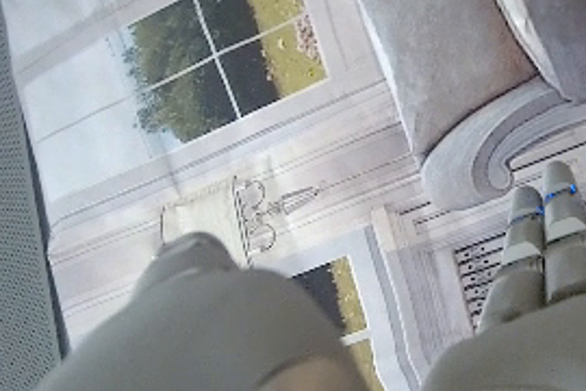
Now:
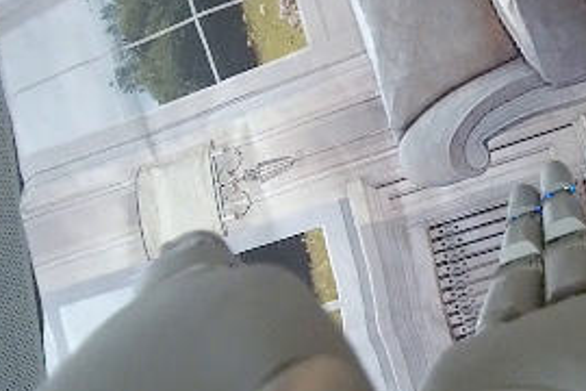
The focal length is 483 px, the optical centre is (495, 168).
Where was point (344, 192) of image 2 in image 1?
[368, 220]
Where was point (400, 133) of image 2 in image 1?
[422, 158]
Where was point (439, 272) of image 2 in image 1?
[467, 296]
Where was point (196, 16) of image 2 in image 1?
[216, 54]
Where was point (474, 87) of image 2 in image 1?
[493, 109]
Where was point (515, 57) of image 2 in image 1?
[533, 76]
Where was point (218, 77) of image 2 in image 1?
[239, 112]
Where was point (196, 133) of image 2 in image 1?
[219, 169]
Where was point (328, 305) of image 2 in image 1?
[355, 335]
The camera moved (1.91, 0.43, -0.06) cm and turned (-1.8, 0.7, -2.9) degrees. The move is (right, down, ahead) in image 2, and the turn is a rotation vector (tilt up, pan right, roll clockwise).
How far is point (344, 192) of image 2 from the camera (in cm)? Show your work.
In image 1: (368, 220)
Lens distortion: small
Without the rotation = (368, 220) rotated by (1.8, -0.7, 2.9) degrees = (360, 198)
Parallax in x = 360 - 344 = 16 px
Pixels from centre = 360 - 495 = -135 px
Depth = (focal length * move right - pixels from centre * move ahead) / parallax = (483 * 1.91 - (-135) * (-0.06)) / 16 = (922.53 - 8.1) / 16 = 914.43 / 16 = 57.2 cm
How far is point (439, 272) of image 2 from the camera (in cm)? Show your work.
In image 1: (467, 296)
Lens distortion: small, but non-square pixels can throw off triangulation
Estimated depth ~ 54.2 cm
